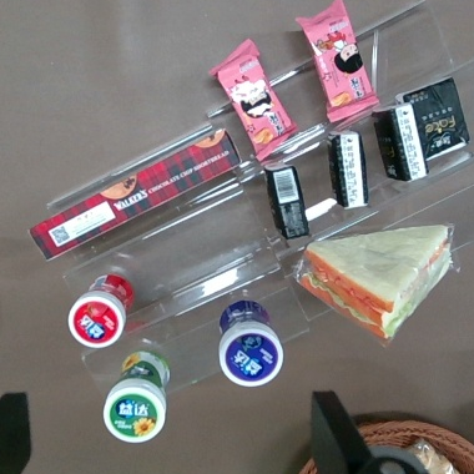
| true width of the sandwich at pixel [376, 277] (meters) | 0.12 |
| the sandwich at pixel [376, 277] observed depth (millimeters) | 399 |
